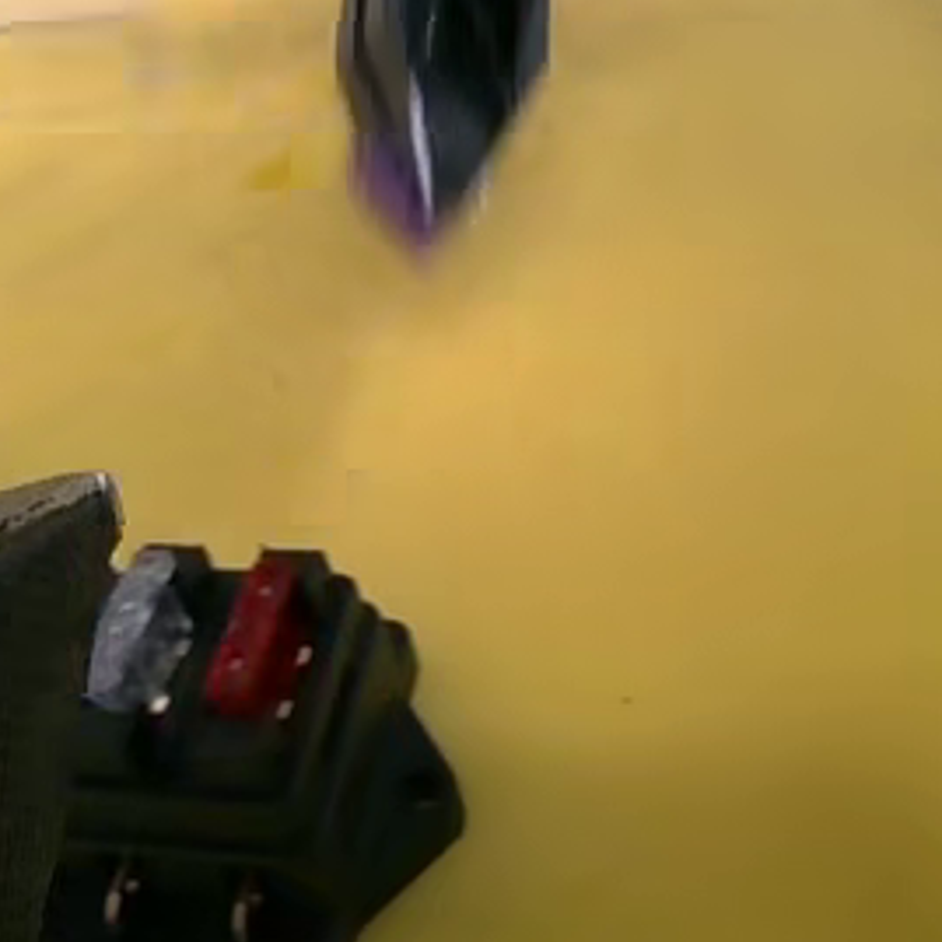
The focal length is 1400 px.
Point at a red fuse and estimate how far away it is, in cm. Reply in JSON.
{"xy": [260, 660], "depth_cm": 14.9}
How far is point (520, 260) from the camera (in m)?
0.26
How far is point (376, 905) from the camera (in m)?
0.16
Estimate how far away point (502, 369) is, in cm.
23.4
